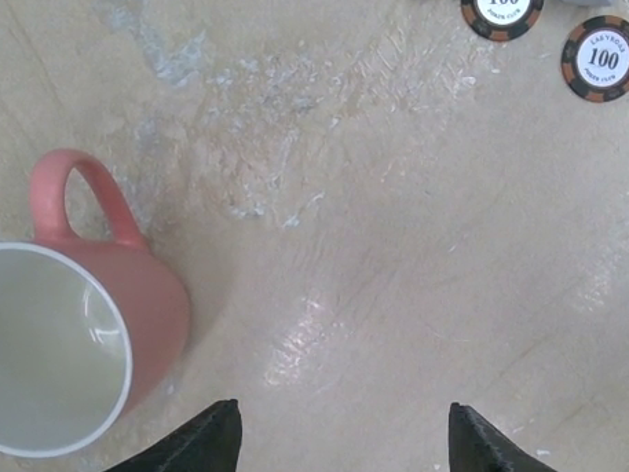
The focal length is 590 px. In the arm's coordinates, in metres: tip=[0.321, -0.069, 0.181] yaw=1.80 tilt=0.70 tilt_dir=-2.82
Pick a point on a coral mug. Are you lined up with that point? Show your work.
Coral mug: pixel (55, 311)
Spot straight below the gripper: (380, 318)
Gap right in the image: about -0.164 m
Gap up in the image: about 0.004 m
Image right, in the arm's axes = (cos(yaw), sin(yaw)) = (cos(1.80), sin(1.80)) = (-0.227, 0.974)
Image up, in the arm's axes = (-sin(yaw), cos(yaw)) = (-0.974, -0.227)
Move = gap right * image right + gap up * image up = -0.164 * (-0.227, 0.974) + 0.004 * (-0.974, -0.227) = (0.033, -0.161) m
New position = tip + move = (0.321, -0.069) + (0.033, -0.161) = (0.354, -0.230) m
Distance to move = sqrt(0.033^2 + (-0.161)^2) = 0.164 m
Lined up (within 0.02 m)? 0.164 >= 0.02, so no
